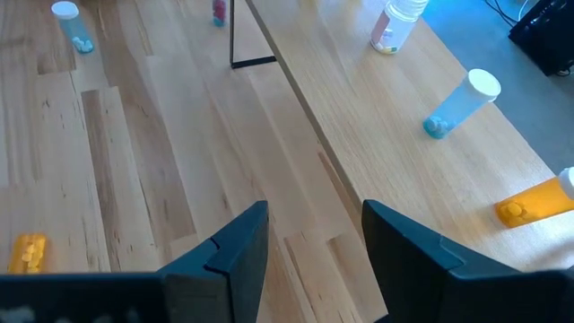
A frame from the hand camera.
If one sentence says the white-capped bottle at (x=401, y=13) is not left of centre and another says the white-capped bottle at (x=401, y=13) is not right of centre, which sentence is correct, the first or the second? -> the first
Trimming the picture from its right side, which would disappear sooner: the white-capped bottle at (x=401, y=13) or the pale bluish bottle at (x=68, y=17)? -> the white-capped bottle
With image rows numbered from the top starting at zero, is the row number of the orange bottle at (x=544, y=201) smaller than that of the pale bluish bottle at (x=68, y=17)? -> no
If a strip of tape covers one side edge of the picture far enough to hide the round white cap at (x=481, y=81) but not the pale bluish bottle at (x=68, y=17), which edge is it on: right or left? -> right
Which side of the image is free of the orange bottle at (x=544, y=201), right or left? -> left
